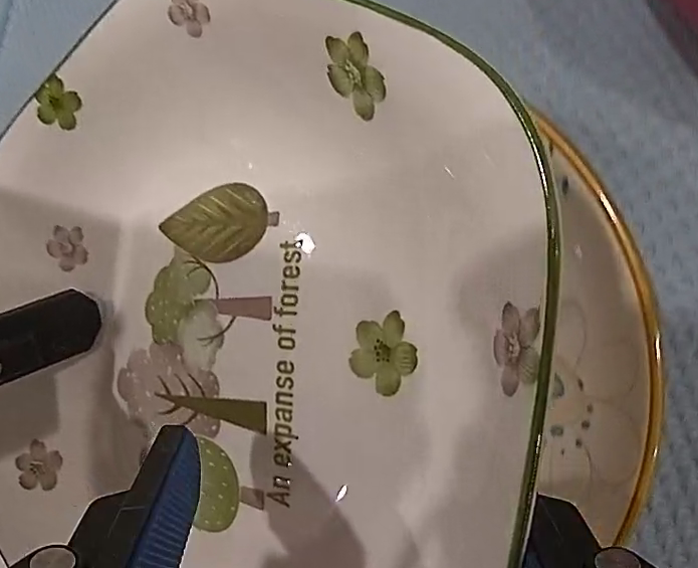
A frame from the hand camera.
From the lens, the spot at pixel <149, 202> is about 15.3 centimeters away.
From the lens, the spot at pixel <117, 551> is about 7.4 centimeters away.
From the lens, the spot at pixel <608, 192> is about 15.0 centimeters away.
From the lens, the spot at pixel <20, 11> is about 29.7 centimeters away.
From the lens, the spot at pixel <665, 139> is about 14.8 centimeters away.
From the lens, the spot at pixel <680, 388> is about 14.2 centimeters away.
